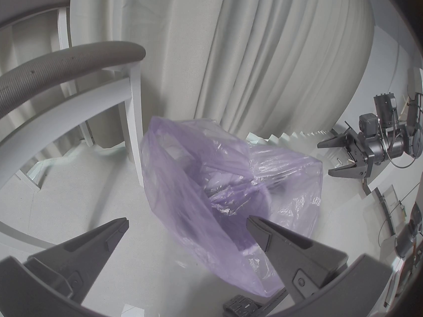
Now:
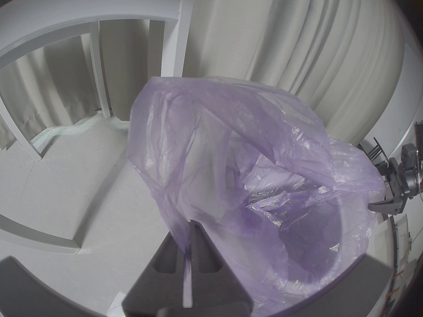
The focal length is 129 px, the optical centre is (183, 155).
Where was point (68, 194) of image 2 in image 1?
[71, 216]
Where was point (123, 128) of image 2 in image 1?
[106, 154]
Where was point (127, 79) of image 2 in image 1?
[103, 116]
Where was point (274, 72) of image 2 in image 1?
[223, 97]
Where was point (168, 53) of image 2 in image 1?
[129, 116]
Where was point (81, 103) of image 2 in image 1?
[67, 137]
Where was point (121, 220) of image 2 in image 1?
hidden
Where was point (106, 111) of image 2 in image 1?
[89, 141]
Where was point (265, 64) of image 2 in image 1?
[214, 91]
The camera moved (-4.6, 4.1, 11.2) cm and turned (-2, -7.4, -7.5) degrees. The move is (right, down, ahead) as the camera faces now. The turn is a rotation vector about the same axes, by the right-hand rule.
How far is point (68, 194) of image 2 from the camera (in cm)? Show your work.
Match in image 1: (71, 216)
Lens distortion: too large to triangulate
Estimated depth ≈ 28.0 cm
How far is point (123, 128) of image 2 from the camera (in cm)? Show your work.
Match in image 1: (106, 154)
Lens distortion: too large to triangulate
Estimated depth ≈ 47.8 cm
